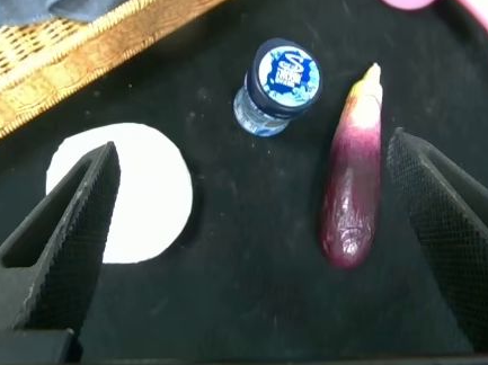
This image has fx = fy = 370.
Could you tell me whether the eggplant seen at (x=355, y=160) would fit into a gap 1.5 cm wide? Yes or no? No
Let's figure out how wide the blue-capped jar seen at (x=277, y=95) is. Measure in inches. 1.8 in
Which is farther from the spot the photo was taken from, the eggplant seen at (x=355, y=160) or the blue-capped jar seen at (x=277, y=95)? The eggplant
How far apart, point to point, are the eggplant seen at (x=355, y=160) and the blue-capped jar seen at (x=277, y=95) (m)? 0.087 m
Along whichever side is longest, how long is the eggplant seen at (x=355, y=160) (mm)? 161 mm
